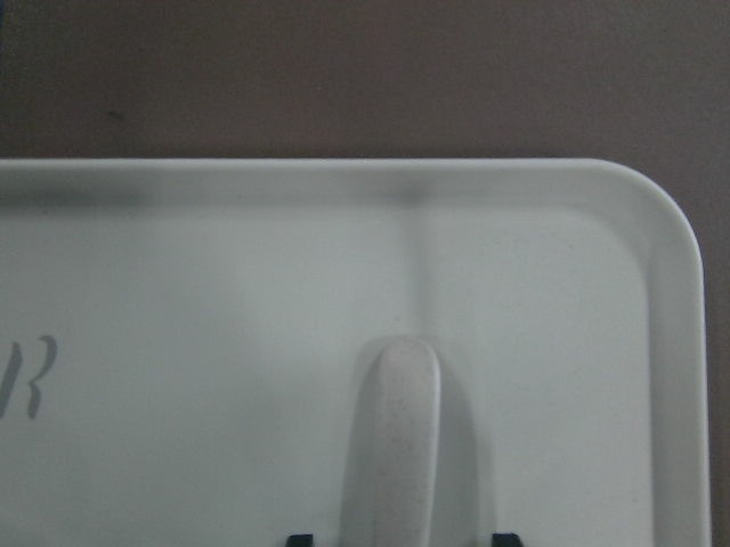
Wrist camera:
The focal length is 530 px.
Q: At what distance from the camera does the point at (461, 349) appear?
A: about 15.7 centimetres
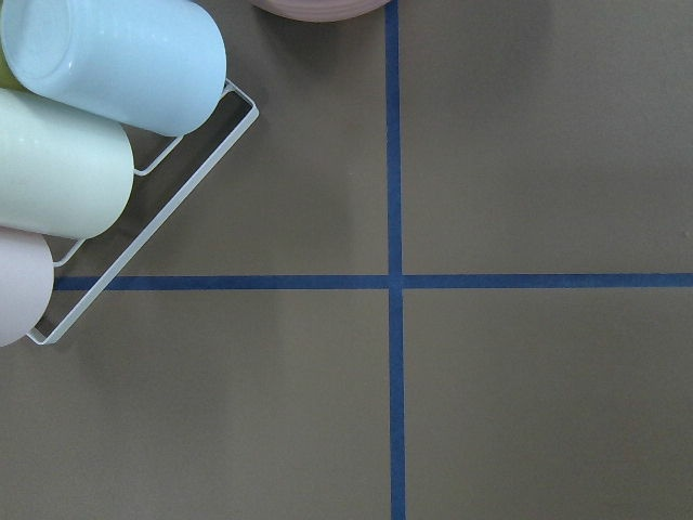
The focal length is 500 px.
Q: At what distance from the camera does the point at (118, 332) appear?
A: about 35.5 centimetres
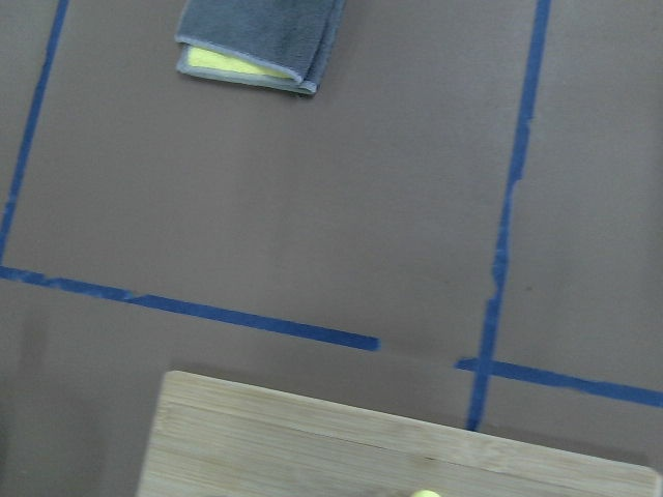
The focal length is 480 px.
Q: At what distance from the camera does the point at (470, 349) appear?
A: about 33.1 centimetres
